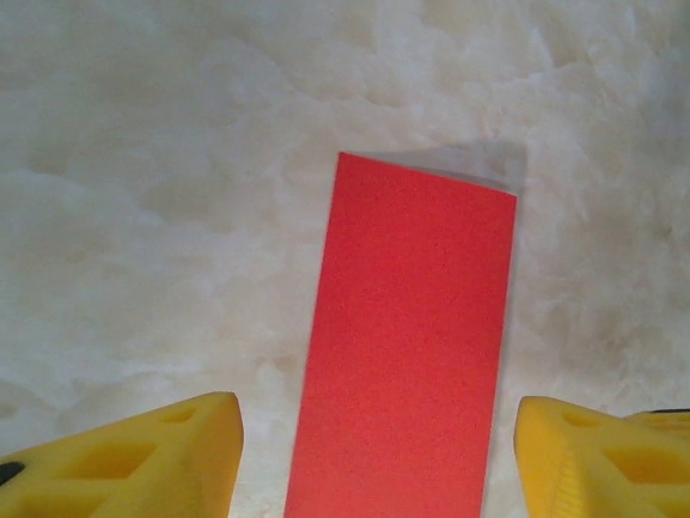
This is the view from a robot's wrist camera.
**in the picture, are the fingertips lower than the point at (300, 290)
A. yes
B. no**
A. yes

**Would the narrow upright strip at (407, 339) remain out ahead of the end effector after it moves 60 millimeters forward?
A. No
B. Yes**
B. Yes

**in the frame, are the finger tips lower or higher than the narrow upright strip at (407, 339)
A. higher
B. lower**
B. lower

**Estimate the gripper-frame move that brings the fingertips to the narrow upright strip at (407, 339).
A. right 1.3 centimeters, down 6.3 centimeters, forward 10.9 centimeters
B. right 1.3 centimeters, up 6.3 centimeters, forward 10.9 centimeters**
A. right 1.3 centimeters, down 6.3 centimeters, forward 10.9 centimeters

